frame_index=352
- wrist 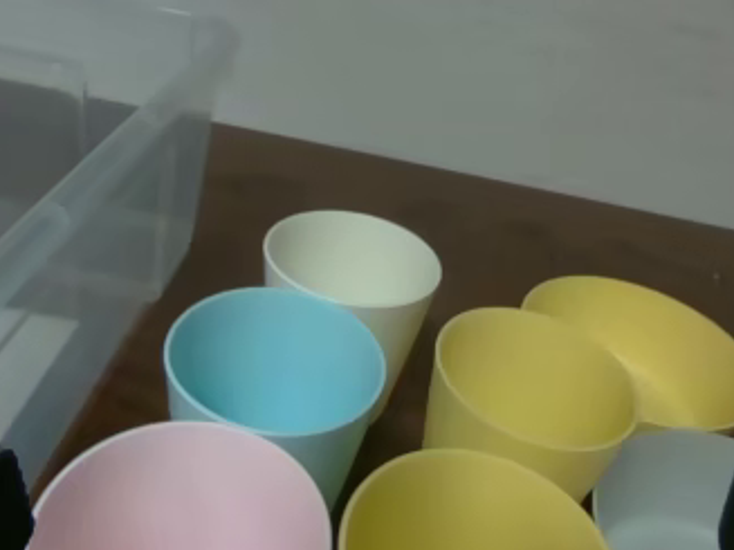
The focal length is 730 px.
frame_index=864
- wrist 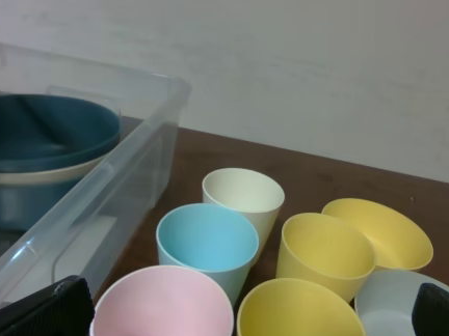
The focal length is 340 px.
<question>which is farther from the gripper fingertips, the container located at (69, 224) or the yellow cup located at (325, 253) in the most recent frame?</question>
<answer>The yellow cup</answer>
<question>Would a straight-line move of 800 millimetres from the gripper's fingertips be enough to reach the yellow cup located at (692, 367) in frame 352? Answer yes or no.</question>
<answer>Yes</answer>
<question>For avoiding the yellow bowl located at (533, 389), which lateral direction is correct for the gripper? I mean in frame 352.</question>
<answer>Left</answer>
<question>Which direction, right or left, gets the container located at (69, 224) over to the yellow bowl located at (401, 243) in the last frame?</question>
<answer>Right</answer>
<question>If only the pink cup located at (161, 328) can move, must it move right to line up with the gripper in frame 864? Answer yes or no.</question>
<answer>Yes</answer>
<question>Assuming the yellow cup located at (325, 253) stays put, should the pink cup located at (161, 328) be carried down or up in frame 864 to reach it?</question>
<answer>Up</answer>
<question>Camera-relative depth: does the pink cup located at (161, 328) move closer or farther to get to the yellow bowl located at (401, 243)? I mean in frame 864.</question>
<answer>Farther</answer>
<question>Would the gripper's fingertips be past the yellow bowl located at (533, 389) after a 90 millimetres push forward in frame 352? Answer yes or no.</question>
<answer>No</answer>
